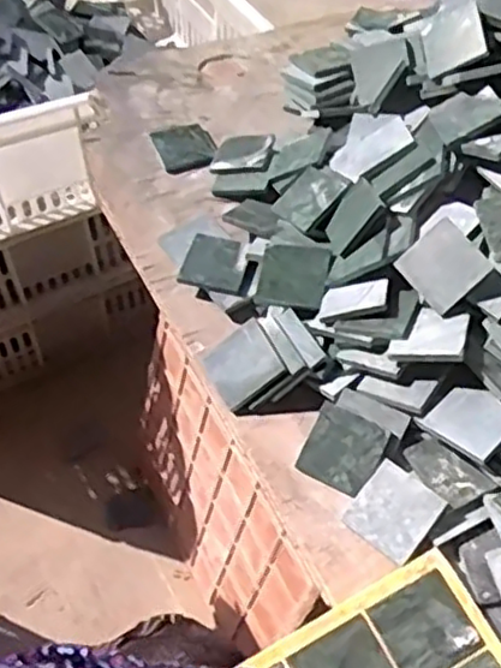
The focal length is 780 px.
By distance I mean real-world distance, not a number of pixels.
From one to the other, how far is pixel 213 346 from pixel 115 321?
0.549 m

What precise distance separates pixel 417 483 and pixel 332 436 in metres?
0.065

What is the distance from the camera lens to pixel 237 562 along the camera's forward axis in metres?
0.862

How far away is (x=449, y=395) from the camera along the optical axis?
0.514m

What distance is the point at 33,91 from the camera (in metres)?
0.908

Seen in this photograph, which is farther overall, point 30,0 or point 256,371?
point 30,0

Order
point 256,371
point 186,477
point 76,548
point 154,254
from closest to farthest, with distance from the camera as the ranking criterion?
point 256,371
point 154,254
point 186,477
point 76,548

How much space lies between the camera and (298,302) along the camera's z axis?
570mm

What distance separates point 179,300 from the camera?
0.609 meters

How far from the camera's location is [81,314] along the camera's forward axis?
105.6cm

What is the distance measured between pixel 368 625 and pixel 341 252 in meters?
0.261

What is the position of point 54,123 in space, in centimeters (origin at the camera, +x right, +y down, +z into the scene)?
(-19.2, -20.9, 78.2)

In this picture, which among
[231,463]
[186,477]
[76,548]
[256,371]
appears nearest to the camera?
[256,371]

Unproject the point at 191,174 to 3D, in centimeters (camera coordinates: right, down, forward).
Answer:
(-5.0, -13.9, 68.1)

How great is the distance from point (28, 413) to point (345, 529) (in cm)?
67.0

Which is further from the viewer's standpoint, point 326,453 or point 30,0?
point 30,0

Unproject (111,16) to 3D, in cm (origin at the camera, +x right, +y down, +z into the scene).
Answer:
(-18.0, -41.5, 102.4)

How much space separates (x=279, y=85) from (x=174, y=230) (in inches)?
8.46

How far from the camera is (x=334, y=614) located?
465 millimetres

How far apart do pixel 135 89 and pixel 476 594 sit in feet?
1.744

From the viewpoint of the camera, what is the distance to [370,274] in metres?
0.553

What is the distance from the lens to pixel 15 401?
41.71 inches

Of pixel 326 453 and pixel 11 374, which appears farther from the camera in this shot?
pixel 11 374
